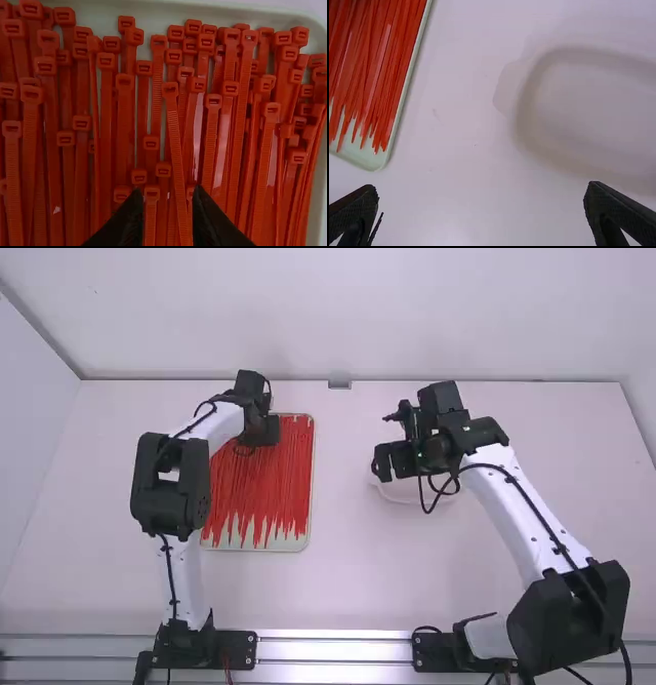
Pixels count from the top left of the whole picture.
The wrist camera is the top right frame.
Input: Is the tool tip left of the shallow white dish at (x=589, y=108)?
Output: yes
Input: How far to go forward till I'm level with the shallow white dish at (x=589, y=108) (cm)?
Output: Approximately 16 cm.
